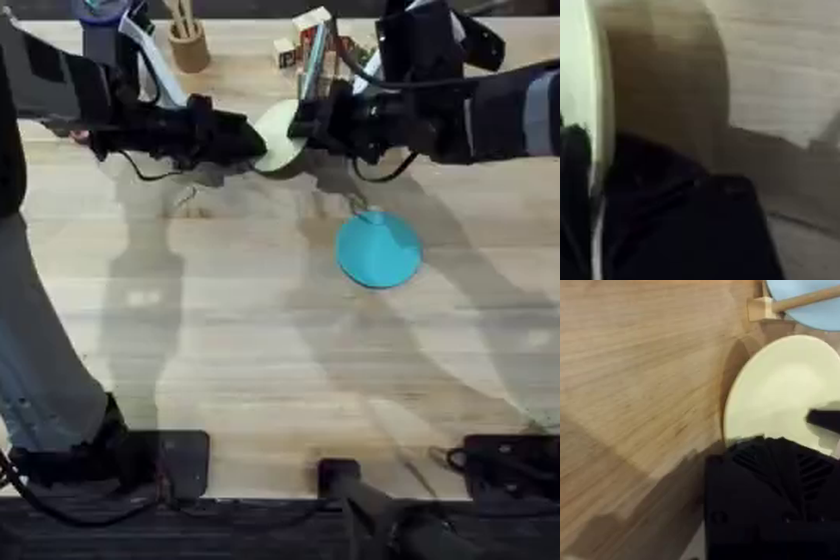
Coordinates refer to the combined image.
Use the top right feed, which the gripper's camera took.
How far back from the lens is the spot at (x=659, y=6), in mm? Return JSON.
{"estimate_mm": 225}

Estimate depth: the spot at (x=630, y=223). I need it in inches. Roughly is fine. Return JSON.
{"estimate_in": 6}

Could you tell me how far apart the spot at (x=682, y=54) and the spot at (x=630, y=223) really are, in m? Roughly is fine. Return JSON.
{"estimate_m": 0.10}

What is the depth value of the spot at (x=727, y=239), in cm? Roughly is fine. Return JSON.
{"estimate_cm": 14}

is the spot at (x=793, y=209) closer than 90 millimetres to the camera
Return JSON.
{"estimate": false}

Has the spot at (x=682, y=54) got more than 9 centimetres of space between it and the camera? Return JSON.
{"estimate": true}

